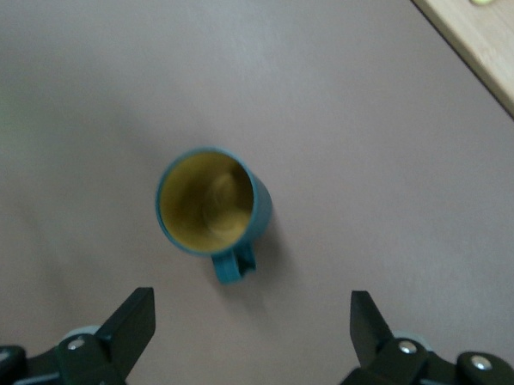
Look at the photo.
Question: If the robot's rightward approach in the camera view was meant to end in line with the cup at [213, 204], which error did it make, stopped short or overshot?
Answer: Overshot

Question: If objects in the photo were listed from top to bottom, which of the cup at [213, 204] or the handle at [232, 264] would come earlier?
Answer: The cup

